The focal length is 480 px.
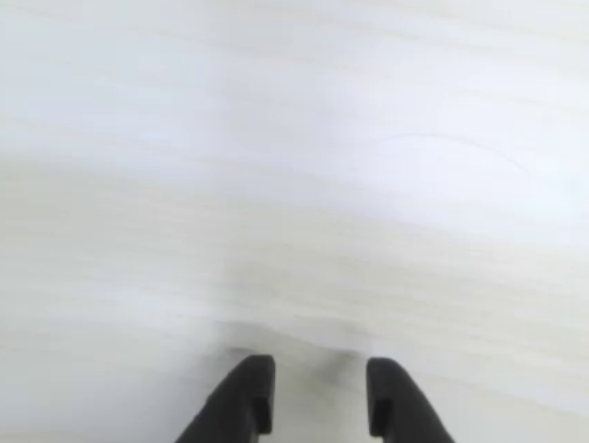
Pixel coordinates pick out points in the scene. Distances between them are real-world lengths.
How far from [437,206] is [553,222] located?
3.2 centimetres

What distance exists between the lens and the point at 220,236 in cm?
12.8

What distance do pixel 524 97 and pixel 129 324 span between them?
12.3 cm

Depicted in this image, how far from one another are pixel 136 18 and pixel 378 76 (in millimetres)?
66

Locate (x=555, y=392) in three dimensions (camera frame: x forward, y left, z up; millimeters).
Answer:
(133, -71, -46)

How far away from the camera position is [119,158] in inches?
4.96

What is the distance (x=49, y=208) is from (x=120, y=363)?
4.5cm

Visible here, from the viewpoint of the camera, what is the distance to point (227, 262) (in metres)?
0.128

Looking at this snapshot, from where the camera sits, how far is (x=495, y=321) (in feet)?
0.434

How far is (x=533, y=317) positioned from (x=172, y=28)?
0.408ft

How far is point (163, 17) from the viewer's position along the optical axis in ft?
0.417

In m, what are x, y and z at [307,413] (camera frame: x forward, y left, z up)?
(0.129, -0.004, -0.052)

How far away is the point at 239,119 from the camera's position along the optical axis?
0.421 ft

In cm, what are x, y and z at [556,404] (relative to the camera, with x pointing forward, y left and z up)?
(13.3, -7.1, -5.0)

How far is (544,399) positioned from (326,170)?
86mm

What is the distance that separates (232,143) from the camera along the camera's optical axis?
0.420 feet

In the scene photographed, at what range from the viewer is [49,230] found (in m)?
0.125

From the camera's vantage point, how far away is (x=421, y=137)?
5.17 inches
